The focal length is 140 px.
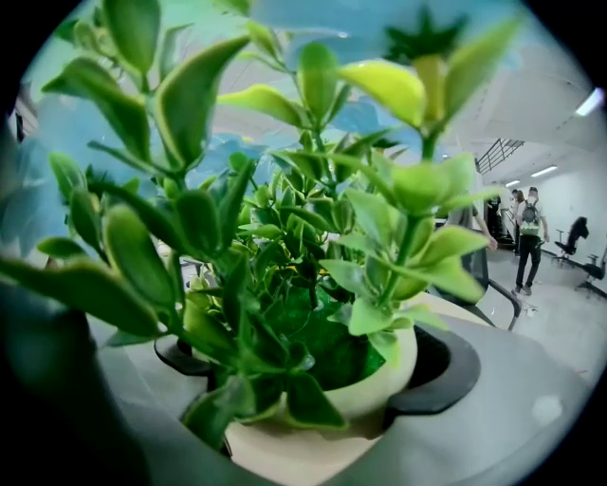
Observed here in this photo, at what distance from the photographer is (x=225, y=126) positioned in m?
1.90

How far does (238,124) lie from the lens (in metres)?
2.05
